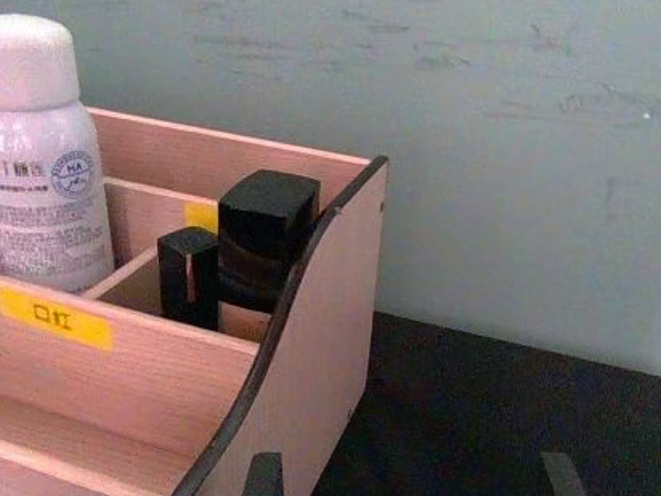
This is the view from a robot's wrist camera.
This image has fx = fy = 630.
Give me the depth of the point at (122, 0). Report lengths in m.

0.413 m

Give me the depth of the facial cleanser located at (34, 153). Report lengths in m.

0.236 m

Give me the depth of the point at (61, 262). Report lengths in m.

0.257 m

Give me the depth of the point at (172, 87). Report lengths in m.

0.427 m

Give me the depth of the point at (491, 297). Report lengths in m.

0.409 m

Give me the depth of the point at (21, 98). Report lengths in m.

0.232 m

